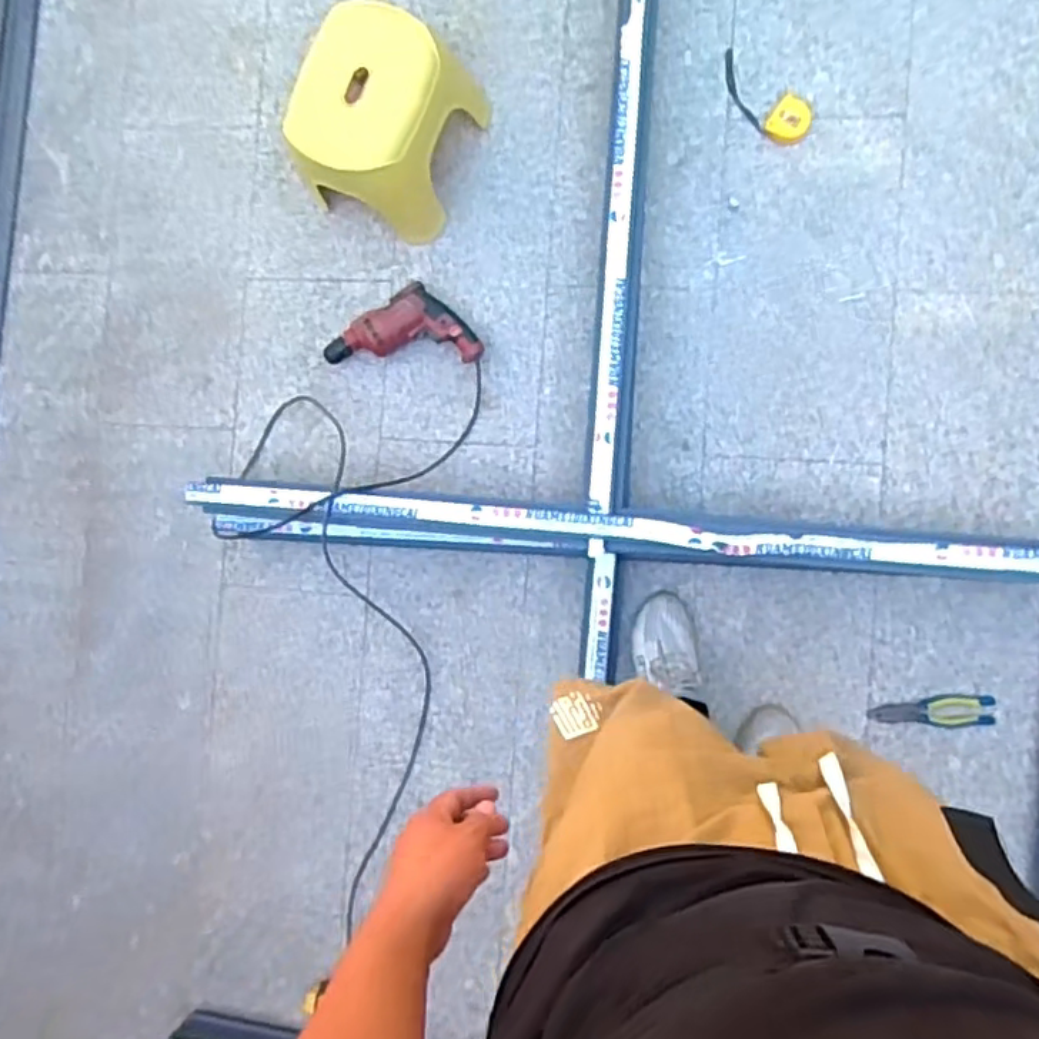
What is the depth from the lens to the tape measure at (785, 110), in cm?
140.9
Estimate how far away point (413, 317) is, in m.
1.45
